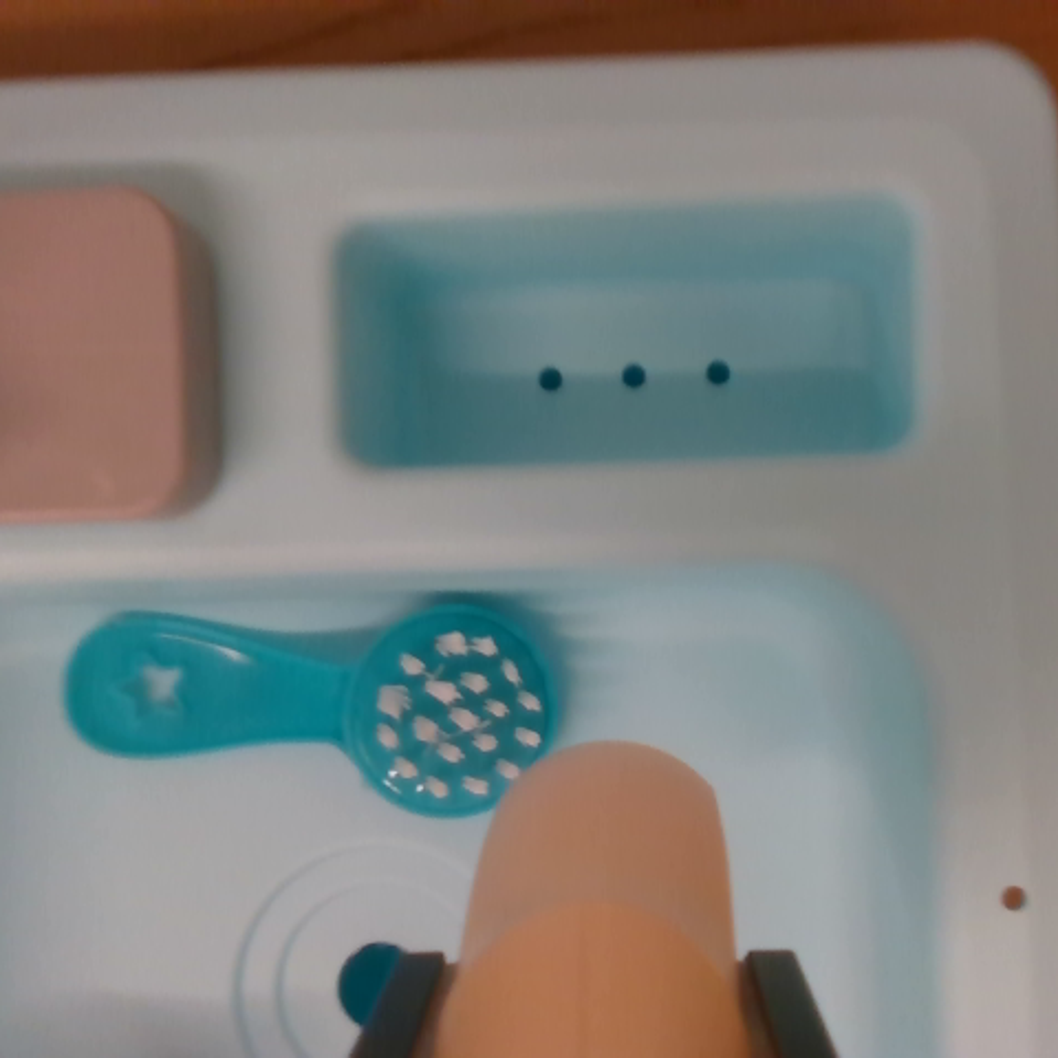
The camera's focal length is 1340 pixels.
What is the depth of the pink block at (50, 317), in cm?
19.8
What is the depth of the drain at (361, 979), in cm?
27.1
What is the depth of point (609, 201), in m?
0.216
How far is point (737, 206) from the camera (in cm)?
21.6
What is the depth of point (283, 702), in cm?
26.9
